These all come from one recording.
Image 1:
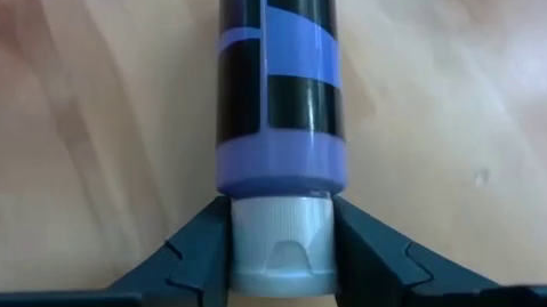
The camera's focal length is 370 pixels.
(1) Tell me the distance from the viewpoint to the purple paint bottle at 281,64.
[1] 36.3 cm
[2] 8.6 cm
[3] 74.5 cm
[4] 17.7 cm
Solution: 2
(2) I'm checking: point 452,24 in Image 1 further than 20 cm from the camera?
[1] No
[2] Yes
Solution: 1
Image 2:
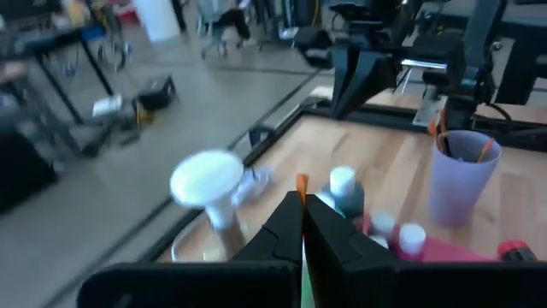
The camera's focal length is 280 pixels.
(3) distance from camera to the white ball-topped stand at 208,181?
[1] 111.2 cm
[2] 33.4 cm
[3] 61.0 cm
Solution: 2
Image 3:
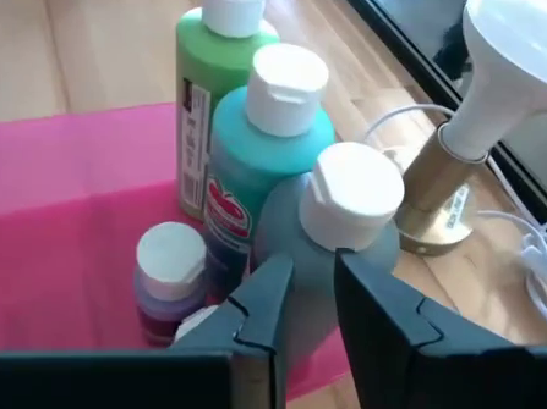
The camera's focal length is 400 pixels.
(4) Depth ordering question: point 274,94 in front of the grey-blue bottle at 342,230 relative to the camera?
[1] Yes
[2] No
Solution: 2
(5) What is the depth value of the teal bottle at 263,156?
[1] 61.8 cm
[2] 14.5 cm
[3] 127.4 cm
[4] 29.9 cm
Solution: 2
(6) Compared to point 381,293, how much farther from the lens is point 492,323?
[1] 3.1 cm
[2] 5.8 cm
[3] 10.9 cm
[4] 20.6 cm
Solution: 4
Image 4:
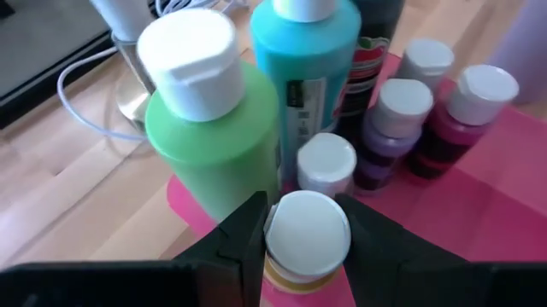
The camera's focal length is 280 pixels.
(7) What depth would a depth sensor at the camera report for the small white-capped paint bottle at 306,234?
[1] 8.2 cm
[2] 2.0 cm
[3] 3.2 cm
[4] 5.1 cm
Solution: 1
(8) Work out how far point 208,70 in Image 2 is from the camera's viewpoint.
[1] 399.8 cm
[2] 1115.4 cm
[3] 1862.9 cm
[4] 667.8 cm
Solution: 1
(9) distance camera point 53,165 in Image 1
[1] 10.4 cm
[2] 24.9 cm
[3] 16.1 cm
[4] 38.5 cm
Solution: 1
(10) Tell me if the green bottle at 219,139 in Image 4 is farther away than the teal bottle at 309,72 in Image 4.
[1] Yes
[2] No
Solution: 2
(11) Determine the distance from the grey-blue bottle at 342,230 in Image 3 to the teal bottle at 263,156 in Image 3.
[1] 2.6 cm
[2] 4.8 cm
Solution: 2
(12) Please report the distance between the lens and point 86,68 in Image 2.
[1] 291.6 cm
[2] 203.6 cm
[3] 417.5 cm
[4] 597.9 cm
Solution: 3
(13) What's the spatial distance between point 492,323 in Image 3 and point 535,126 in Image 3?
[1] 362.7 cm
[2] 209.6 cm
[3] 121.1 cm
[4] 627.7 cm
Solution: 2
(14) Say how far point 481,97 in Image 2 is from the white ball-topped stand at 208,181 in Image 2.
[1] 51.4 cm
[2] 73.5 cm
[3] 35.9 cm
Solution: 1
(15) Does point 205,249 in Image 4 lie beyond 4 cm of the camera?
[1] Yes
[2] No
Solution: 1
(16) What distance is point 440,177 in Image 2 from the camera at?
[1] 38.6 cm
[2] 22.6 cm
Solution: 1
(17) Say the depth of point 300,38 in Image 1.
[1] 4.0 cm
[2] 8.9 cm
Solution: 2
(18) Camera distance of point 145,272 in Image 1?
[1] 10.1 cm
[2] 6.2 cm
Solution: 2
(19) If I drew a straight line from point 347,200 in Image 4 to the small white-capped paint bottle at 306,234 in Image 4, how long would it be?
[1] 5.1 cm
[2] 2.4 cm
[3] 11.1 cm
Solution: 2
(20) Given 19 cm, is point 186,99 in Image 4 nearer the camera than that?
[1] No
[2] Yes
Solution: 2
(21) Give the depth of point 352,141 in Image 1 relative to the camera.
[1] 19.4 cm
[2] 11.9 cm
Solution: 2
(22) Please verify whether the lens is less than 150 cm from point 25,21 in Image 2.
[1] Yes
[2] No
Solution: 2
